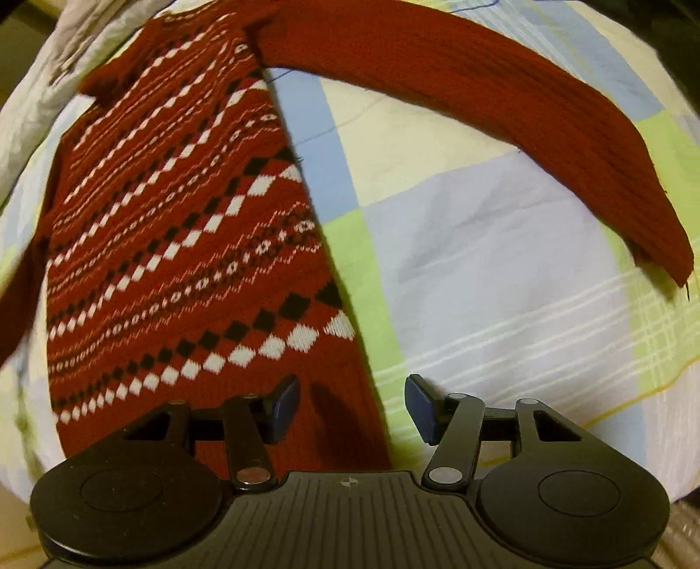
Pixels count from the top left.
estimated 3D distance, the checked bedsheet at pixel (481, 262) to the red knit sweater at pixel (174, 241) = 25.5 cm
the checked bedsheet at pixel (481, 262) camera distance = 21.0 cm
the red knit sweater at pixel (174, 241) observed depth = 26.7 cm
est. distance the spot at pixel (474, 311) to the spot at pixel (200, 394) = 21.6 cm
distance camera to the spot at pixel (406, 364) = 21.4 cm
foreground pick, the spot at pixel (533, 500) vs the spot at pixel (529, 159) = the spot at pixel (533, 500)
